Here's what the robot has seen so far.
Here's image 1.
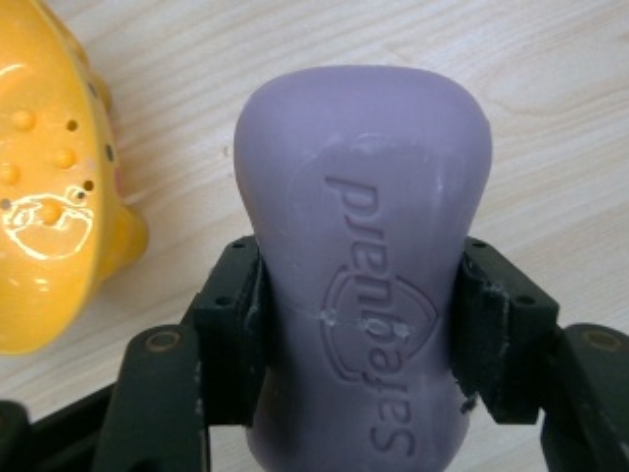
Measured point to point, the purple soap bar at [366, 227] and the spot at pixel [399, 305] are 1.5 cm apart.
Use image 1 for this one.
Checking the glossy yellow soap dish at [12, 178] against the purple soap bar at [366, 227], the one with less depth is the purple soap bar.
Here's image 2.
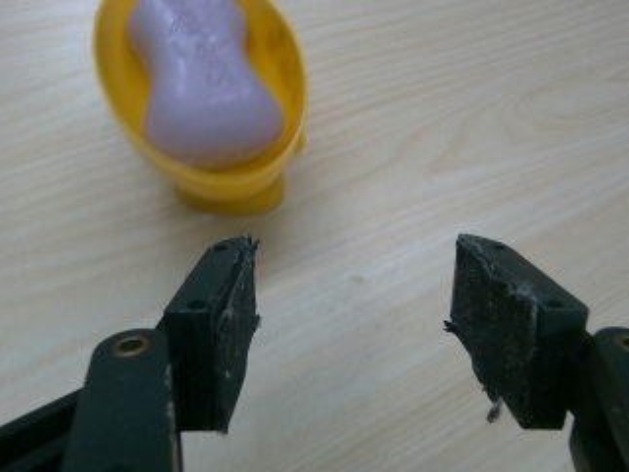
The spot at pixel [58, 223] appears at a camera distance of 18.1 cm.
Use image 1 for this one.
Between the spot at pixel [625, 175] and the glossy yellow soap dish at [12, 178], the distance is 26.3 cm.
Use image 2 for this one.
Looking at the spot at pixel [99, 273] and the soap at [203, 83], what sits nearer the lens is the soap at [203, 83].
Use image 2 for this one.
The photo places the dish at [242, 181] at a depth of 15.2 cm.
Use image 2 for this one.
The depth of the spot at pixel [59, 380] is 15.1 cm.
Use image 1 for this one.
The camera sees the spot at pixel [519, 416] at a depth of 7.2 cm.
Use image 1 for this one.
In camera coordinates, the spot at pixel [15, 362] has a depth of 18.0 cm.
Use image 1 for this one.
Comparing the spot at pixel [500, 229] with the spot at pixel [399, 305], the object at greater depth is the spot at pixel [500, 229].
